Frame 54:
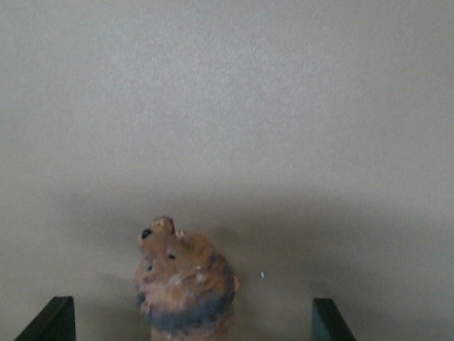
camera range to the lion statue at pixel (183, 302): 13.5 cm
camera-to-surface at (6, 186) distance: 20.4 cm
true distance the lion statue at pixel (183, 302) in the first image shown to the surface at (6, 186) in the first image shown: 12.6 cm
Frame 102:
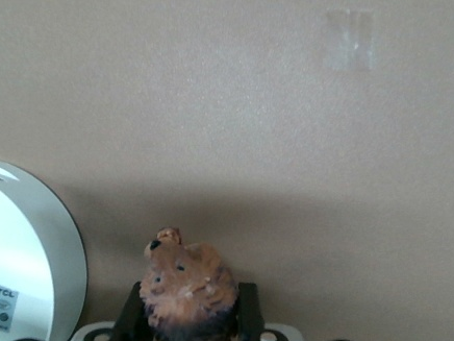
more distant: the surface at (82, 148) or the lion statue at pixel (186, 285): The surface at (82, 148)
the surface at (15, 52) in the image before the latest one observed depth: 20.0 cm
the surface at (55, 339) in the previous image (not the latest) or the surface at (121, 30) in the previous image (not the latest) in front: The surface at (55, 339) in the previous image (not the latest)
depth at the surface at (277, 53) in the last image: 19.5 cm
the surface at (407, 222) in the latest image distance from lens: 19.9 cm
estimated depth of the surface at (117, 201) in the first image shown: 20.1 cm
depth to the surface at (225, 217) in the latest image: 20.0 cm
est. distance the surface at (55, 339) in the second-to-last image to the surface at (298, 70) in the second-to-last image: 15.0 cm
